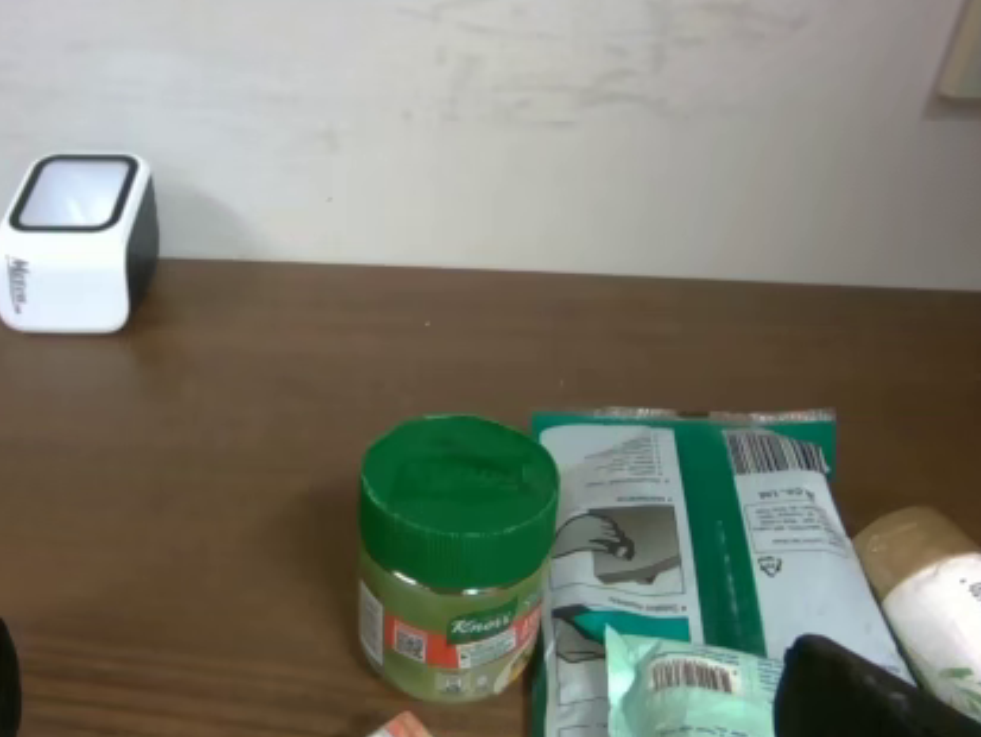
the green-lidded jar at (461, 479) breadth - 0.060 m
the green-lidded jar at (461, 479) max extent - 0.098 m
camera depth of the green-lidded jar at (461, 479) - 0.251 m
